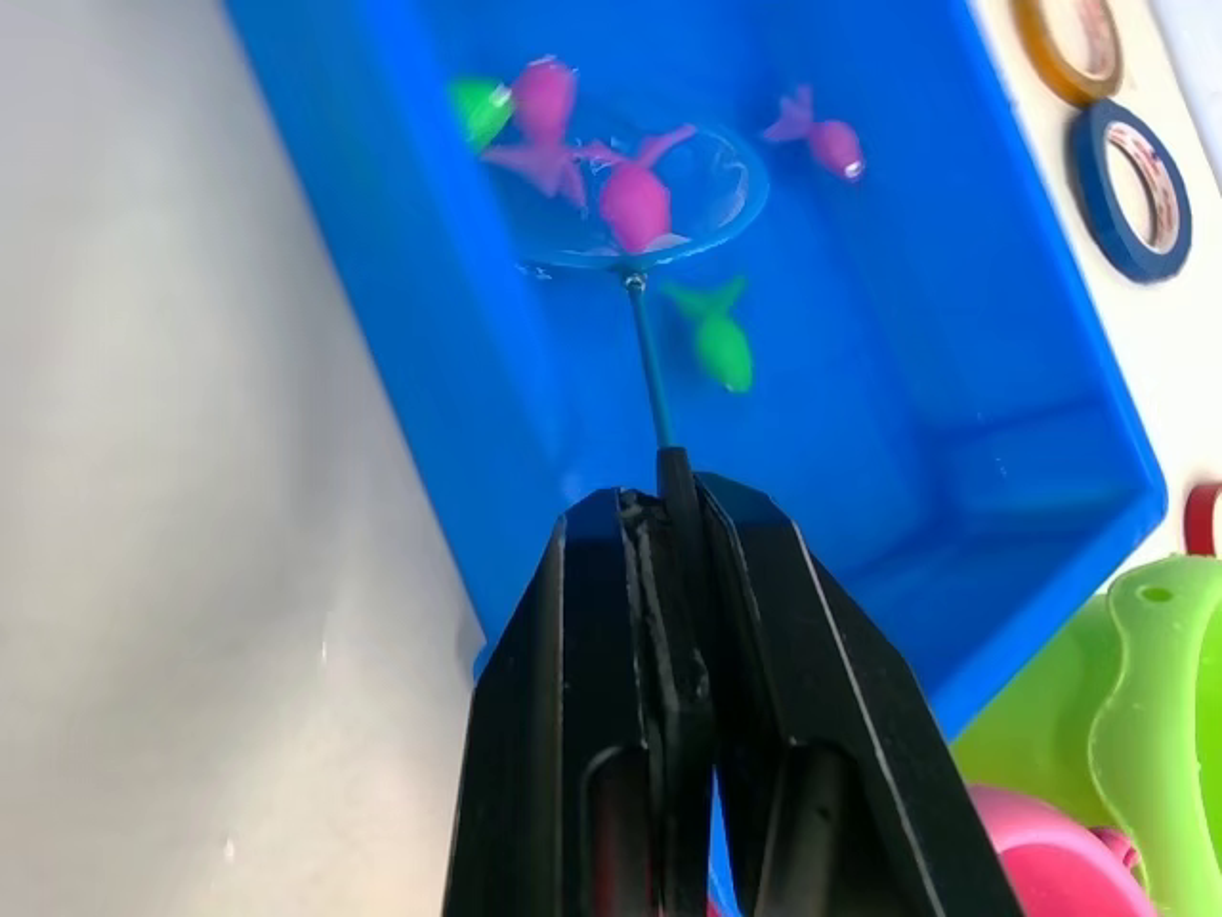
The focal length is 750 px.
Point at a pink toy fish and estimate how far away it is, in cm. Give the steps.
Location: (833, 144)
Endpoints: (782, 110), (860, 149)
Apparent size = sqrt((860 - 782)^2 + (149 - 110)^2) = 87 px
Physical size: about 3.0 cm
Depth = focal length * physical size / apparent size = 750 * 3.0 / 87 = 25.9 cm
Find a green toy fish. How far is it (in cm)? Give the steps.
Location: (482, 104)
Endpoints: (472, 78), (497, 134)
Apparent size = sqrt((497 - 472)^2 + (134 - 78)^2) = 61 px
Physical size: about 1.5 cm
Depth = focal length * physical size / apparent size = 750 * 1.5 / 61 = 18.4 cm
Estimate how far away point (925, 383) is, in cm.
25.9
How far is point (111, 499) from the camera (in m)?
0.148
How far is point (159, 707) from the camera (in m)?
0.147
